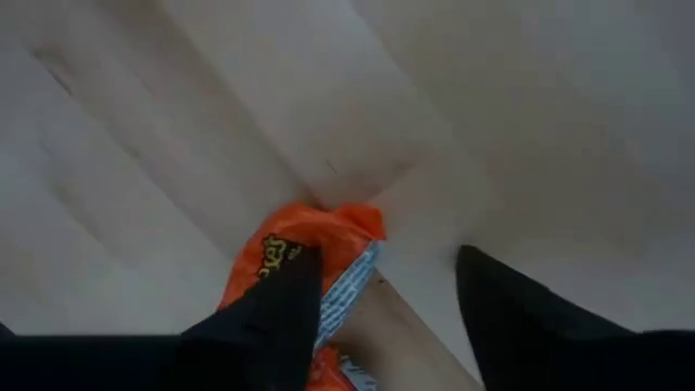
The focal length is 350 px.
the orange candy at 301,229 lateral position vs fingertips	Left: 1.0 inches.
